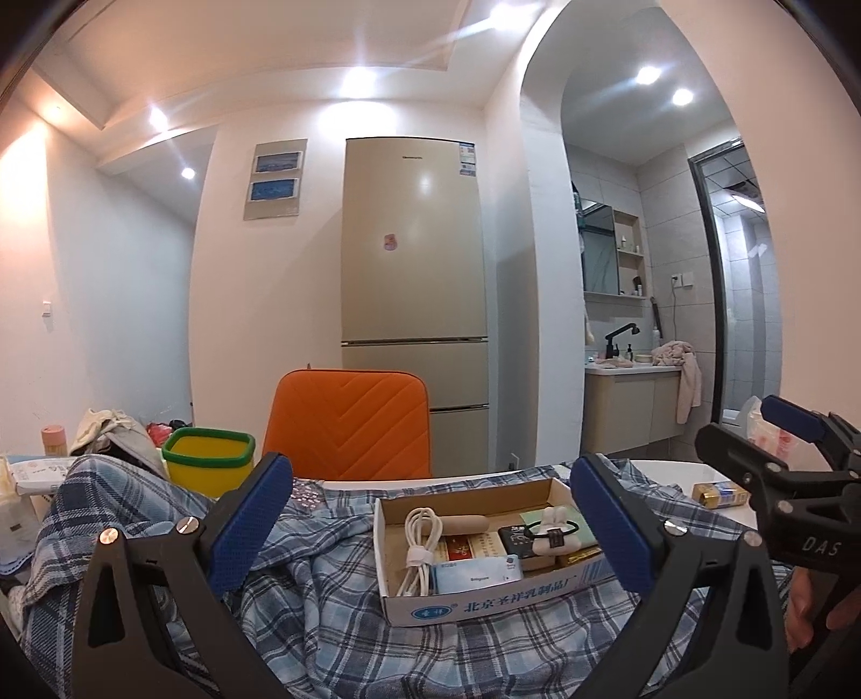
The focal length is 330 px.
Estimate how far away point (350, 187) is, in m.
1.092
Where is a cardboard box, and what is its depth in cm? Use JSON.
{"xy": [503, 503], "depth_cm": 40.5}
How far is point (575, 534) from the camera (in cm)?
28.6
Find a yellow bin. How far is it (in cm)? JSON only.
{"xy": [210, 462], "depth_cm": 34.6}
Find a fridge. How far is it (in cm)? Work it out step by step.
Pixel: (414, 314)
Opposite edges: (341, 308), (485, 305)
Apparent span = sqrt((485 - 341)**2 + (308 - 305)**2) = 144 px
Actual span ~ 51.7 cm
Depth = focal length * actual span / apparent span = 330 * 51.7 / 144 = 118.5 cm
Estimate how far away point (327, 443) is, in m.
0.621
